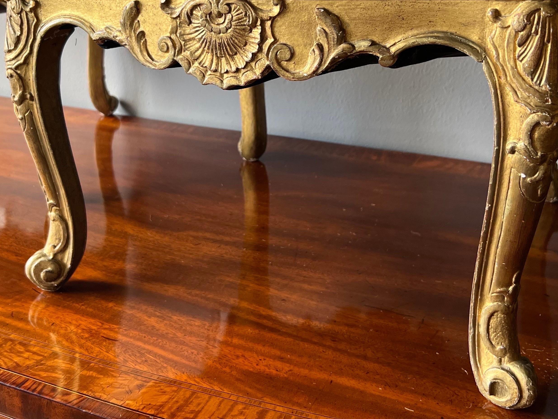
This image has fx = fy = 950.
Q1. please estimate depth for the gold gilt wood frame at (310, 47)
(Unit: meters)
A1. approximately 0.842 m

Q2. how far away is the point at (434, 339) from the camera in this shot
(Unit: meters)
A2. approximately 0.951 m

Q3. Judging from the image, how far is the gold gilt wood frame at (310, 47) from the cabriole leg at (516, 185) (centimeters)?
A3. approximately 21.2 cm

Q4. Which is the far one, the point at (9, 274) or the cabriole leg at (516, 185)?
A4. the point at (9, 274)

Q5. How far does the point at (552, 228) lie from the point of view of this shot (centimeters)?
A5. approximately 118.3 cm

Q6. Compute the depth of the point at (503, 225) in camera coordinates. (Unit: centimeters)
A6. approximately 80.8 cm

